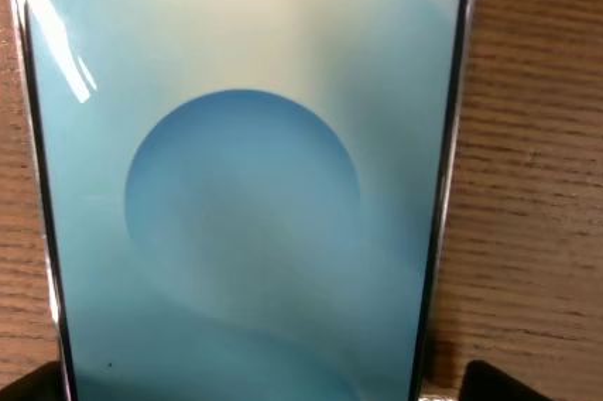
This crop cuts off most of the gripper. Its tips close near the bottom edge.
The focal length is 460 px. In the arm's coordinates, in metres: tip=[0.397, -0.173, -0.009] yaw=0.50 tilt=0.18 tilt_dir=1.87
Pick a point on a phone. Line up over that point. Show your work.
Phone: pixel (243, 88)
Where the gripper would land: (265, 384)
Error right in the image: about -0.004 m
Error up in the image: about 0.059 m
Image right, in the arm's axes = (cos(yaw), sin(yaw)) = (cos(0.50), sin(0.50)) = (0.878, 0.479)
Image up, in the arm's axes = (-sin(yaw), cos(yaw)) = (-0.479, 0.878)
Move = error right * image right + error up * image up = -0.004 * (0.878, 0.479) + 0.059 * (-0.479, 0.878) = (-0.032, 0.050) m
New position = tip + move = (0.397, -0.173) + (-0.032, 0.050) = (0.365, -0.123) m
Distance to move = sqrt((-0.032)^2 + 0.050^2) = 0.059 m
Already lined up (within 0.02 m)? 0.059 >= 0.02, so no
